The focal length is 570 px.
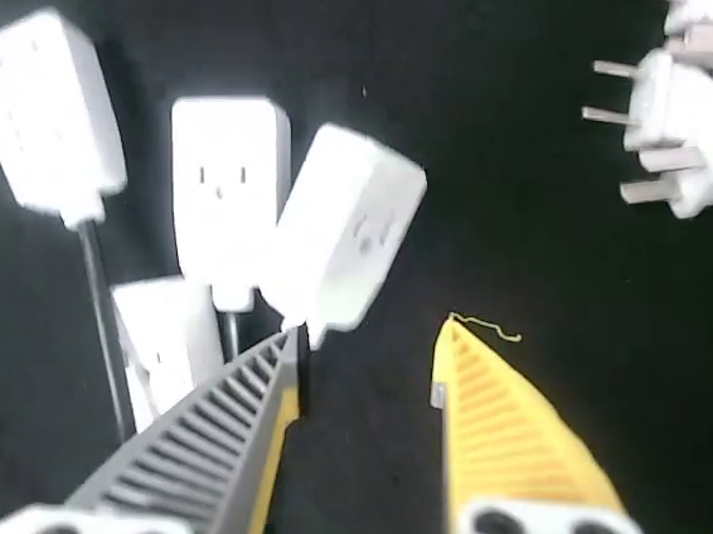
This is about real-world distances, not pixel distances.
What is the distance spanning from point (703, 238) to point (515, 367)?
0.201ft

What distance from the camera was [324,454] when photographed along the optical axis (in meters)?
0.18

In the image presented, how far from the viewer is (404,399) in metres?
0.17

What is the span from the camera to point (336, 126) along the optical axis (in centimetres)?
16.7

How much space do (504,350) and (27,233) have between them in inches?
5.99

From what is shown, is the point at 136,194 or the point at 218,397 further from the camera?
the point at 136,194

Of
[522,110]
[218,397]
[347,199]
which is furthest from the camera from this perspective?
[522,110]

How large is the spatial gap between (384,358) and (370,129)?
6.8 centimetres

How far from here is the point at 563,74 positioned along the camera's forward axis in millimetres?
160

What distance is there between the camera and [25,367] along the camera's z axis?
0.604 feet

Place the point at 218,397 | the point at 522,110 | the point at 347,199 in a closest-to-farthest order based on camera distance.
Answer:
the point at 218,397, the point at 347,199, the point at 522,110

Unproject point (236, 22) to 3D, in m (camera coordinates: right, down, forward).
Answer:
(-0.036, -0.072, 0.167)

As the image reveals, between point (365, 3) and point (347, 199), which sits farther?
point (365, 3)

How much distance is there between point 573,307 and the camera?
0.17m

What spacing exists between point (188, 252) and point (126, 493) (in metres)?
0.09

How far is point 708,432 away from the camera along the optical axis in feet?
0.55

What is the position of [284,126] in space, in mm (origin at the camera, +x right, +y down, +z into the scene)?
(-20, -39, 159)

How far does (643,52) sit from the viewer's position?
15.8 cm

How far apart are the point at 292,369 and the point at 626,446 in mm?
107

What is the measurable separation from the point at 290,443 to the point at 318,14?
129 mm

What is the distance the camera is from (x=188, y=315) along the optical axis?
6.17 inches

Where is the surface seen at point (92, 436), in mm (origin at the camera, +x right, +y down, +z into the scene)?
(-85, 55, 184)

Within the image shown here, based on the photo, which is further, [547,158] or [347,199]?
[547,158]
